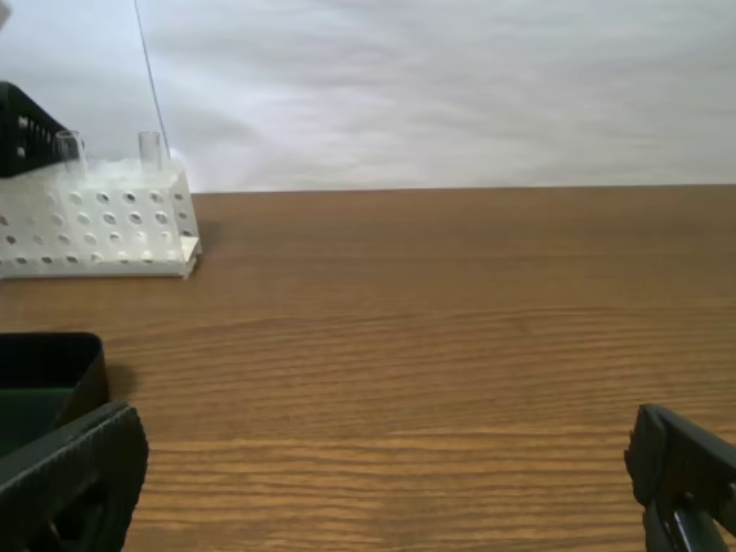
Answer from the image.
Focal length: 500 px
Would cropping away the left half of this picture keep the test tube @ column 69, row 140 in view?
No.
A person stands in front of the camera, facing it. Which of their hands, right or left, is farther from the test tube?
Left.
